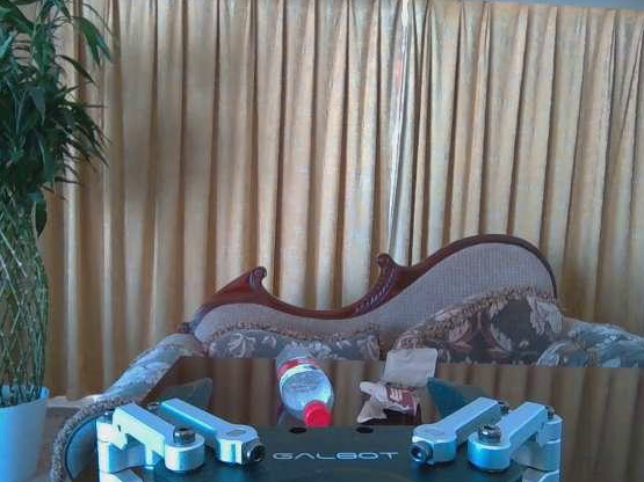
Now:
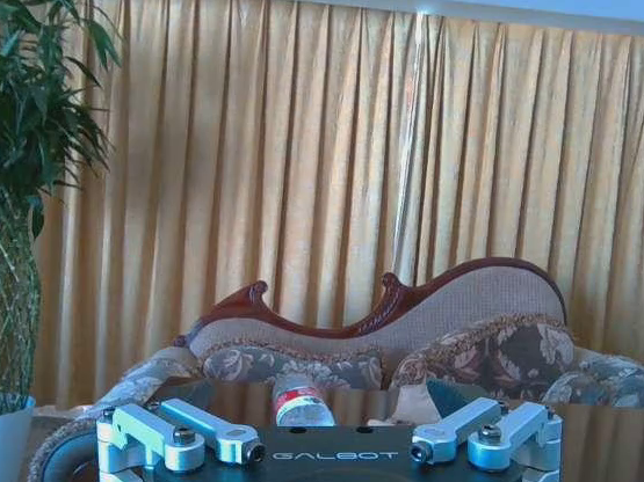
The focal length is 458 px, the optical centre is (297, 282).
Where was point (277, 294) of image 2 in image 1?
[277, 279]
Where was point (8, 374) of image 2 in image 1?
[22, 366]
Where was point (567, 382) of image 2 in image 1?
[556, 351]
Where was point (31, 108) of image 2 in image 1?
[29, 108]
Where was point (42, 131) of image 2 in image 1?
[41, 130]
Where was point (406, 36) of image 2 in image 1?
[393, 19]
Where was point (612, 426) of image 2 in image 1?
[581, 383]
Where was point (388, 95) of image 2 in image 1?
[377, 79]
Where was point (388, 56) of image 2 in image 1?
[375, 39]
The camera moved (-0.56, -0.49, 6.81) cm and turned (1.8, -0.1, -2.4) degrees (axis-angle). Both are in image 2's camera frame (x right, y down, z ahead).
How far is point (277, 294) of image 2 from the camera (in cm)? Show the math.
Match in image 1: (277, 279)
Lens distortion: small
Without the rotation = (277, 279) rotated by (-1.8, 0.1, 2.4) degrees = (278, 293)
Disparity in x = 278 - 277 = 1 px, too small to triangulate
Depth ~ 250.2 cm
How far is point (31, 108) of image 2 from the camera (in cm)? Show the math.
Match in image 1: (29, 108)
Lens distortion: small
Without the rotation = (29, 108) rotated by (-1.8, 0.1, 2.4) degrees = (40, 114)
Disparity in x = 40 - 31 = 9 px, too small to triangulate
Depth ~ 166.8 cm
